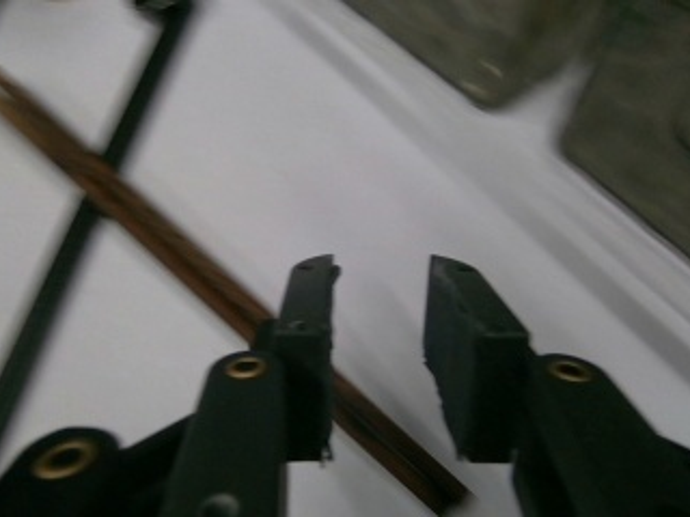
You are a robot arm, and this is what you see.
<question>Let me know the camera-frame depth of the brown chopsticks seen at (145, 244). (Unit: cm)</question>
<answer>16.4</answer>
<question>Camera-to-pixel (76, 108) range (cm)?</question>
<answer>20.4</answer>
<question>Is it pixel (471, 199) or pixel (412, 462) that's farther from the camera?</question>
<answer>pixel (471, 199)</answer>
